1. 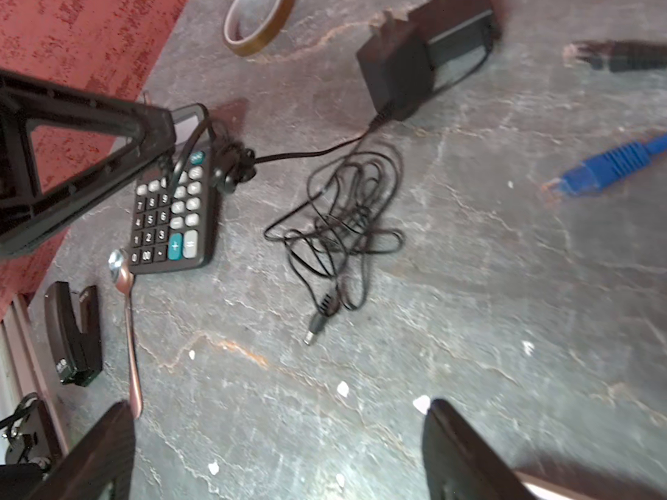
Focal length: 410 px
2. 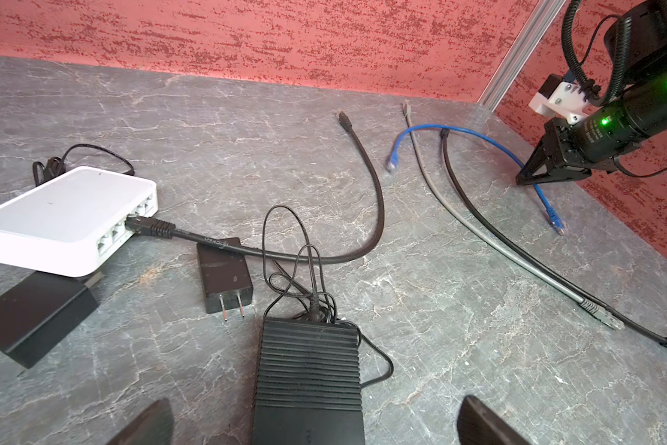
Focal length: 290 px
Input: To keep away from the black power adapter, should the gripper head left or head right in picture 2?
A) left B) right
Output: B
